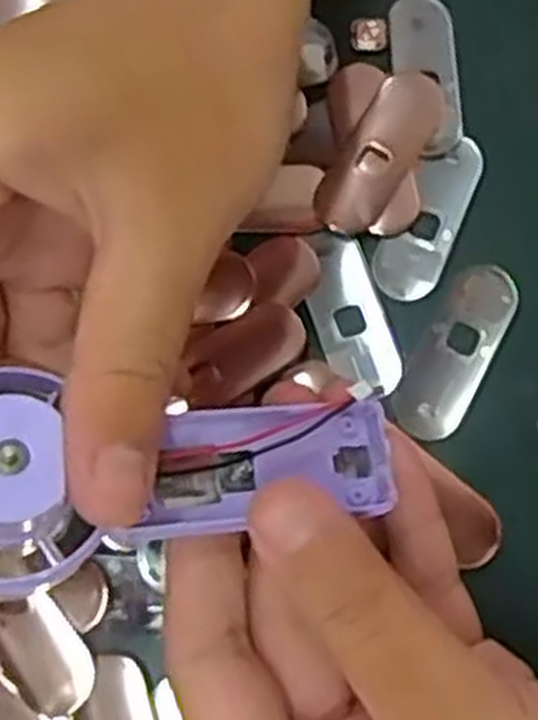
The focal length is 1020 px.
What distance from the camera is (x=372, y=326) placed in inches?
10.50

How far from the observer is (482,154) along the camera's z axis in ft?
0.90

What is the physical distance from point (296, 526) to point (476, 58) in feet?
0.52

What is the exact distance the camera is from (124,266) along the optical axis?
183mm

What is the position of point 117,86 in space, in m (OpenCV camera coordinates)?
(-0.027, -0.048, 0.180)

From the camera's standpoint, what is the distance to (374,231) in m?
0.27

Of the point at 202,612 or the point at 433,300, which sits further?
the point at 433,300

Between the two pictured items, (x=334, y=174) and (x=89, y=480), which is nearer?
(x=89, y=480)

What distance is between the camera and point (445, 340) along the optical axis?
0.27m

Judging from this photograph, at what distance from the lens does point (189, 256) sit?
7.30 inches

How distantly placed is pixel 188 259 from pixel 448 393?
0.10 m

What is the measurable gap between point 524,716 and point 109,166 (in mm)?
120

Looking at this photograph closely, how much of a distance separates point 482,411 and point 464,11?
11.7 centimetres

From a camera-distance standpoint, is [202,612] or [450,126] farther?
[450,126]

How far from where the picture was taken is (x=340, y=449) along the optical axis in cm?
21.4

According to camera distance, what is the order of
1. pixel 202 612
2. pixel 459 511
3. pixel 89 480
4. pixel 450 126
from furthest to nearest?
1. pixel 450 126
2. pixel 459 511
3. pixel 202 612
4. pixel 89 480

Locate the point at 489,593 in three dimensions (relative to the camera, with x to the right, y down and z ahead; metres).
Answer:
(0.054, 0.057, 0.246)

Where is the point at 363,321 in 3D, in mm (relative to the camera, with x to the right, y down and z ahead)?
(25, -10, 267)

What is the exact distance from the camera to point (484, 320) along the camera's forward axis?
0.27m

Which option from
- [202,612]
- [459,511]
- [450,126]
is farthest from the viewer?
[450,126]

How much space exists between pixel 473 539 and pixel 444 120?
0.375 feet

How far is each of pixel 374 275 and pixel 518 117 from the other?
6.2 centimetres

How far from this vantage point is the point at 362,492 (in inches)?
8.22
